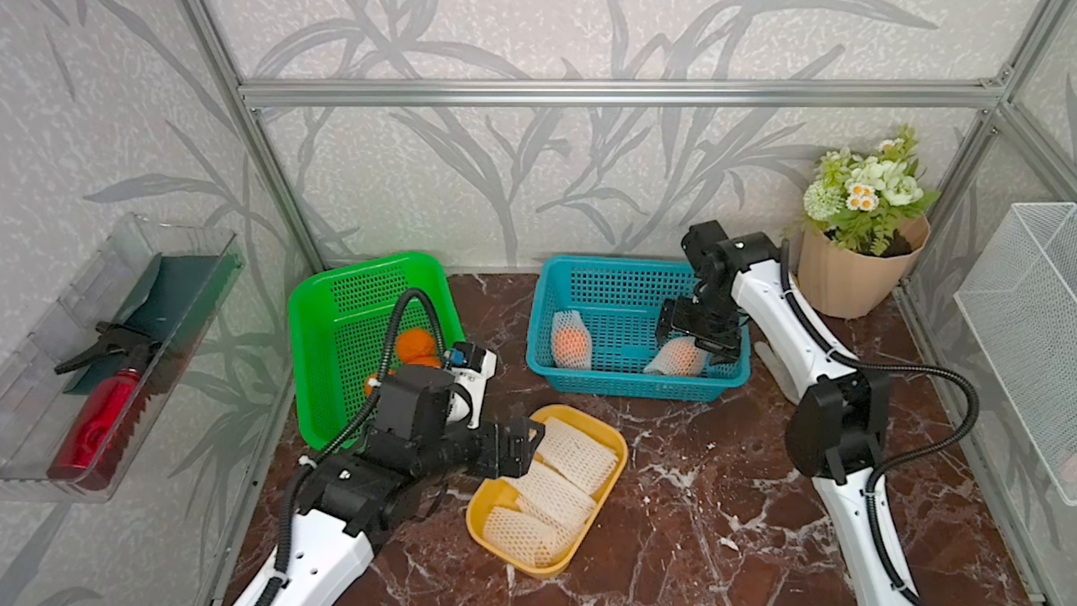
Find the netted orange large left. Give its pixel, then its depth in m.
(572, 347), 1.027 m
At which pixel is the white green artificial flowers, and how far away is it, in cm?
(869, 201), 88.6 cm
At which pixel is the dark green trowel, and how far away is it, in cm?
(192, 291), 70.4 cm
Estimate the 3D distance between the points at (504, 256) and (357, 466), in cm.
75.0
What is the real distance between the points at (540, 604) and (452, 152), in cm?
73.7
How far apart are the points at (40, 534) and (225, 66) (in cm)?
65.5
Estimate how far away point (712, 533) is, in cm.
89.3
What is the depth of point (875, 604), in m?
0.67
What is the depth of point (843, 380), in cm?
66.6
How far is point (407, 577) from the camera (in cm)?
85.8
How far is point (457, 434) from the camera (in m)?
0.65
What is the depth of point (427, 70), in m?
0.95
